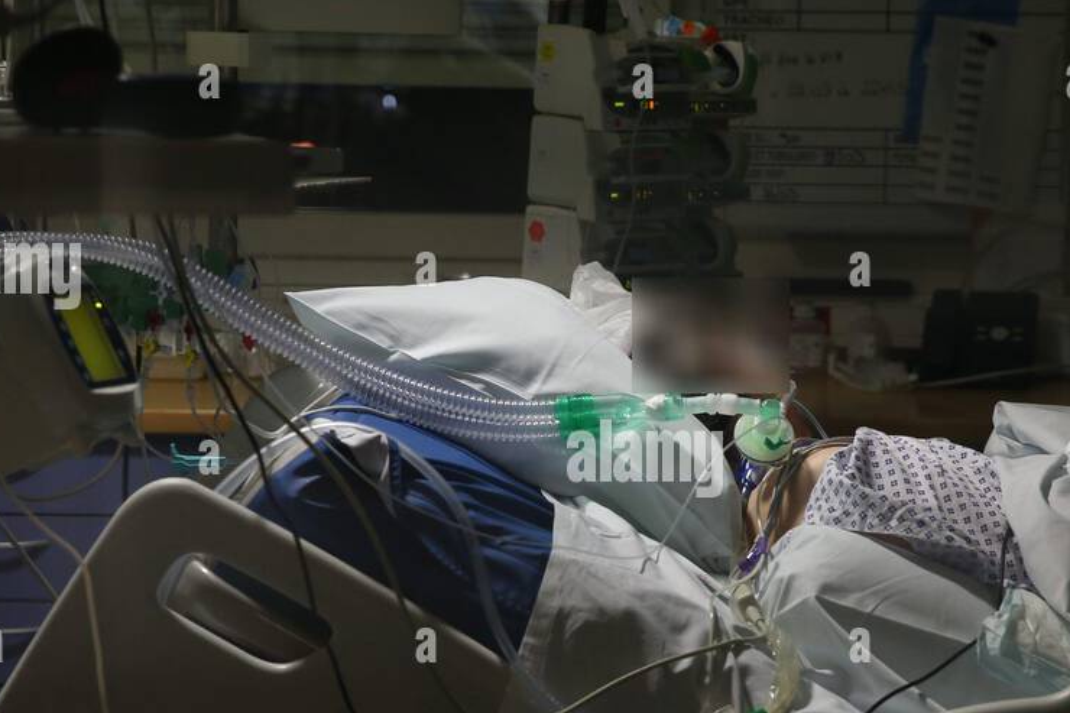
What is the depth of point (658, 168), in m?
2.045
